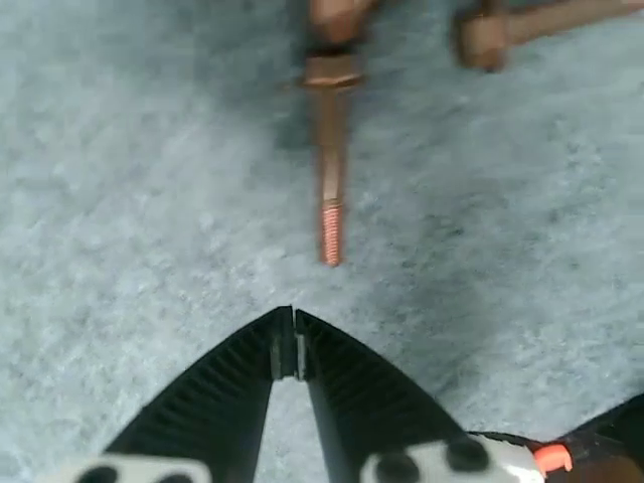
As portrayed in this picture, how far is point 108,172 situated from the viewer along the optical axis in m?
0.154

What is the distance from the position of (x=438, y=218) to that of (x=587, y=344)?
0.104 meters

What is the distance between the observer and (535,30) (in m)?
0.130

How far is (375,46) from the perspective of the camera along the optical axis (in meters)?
0.139

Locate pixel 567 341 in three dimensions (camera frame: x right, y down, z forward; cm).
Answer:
(11.2, 4.5, 20.8)

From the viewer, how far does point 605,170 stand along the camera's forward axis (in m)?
0.166

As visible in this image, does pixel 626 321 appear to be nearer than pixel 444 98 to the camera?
No

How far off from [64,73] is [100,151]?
0.025m

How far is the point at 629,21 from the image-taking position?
0.460 ft

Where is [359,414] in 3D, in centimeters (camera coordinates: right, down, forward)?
(0.8, 3.4, 9.1)

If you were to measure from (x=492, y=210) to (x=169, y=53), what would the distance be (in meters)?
0.123

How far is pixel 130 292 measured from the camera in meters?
0.179

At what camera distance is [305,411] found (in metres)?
0.218

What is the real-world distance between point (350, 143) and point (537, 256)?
0.299ft

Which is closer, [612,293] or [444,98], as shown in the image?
[444,98]

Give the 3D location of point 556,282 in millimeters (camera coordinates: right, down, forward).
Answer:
(99, 17, 190)

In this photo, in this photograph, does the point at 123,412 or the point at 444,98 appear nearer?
the point at 444,98

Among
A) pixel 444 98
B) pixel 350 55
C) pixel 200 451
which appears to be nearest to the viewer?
pixel 200 451

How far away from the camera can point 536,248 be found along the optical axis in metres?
0.181

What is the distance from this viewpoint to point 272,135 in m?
0.151

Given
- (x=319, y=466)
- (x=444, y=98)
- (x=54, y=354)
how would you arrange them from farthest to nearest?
1. (x=319, y=466)
2. (x=54, y=354)
3. (x=444, y=98)

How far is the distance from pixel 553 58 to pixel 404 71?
0.157ft

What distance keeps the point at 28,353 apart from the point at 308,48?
0.550 feet
